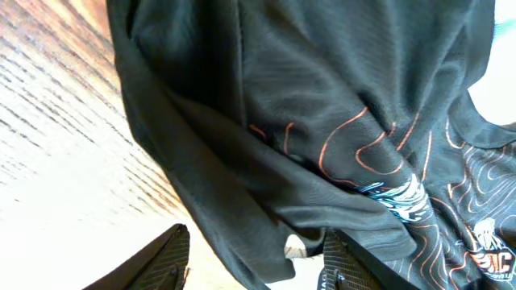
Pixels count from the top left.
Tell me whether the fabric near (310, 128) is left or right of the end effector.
Right.

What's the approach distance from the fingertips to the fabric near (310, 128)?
32 millimeters.

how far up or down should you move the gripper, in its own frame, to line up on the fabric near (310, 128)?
Up by 30 millimeters.

